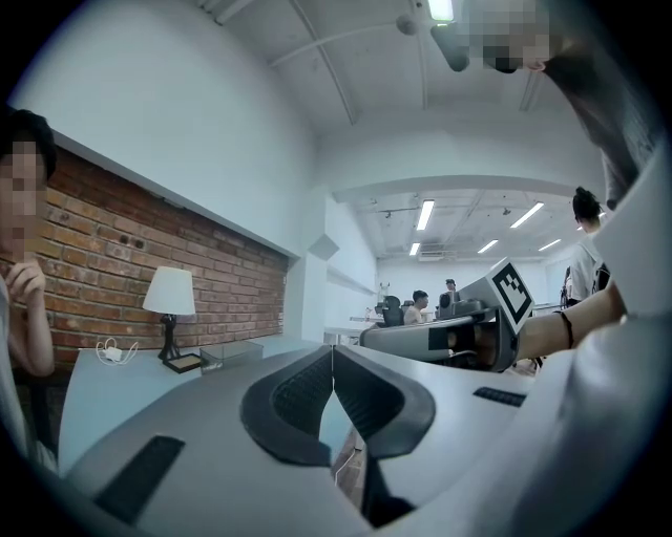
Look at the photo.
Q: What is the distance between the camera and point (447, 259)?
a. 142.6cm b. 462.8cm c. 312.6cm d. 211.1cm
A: b
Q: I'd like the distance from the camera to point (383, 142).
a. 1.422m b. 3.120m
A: a
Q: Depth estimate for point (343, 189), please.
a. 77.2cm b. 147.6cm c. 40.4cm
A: b
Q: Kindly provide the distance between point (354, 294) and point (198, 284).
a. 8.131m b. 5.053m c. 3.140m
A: c
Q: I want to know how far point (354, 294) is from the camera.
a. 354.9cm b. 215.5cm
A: a
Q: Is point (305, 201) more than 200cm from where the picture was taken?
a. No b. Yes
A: a
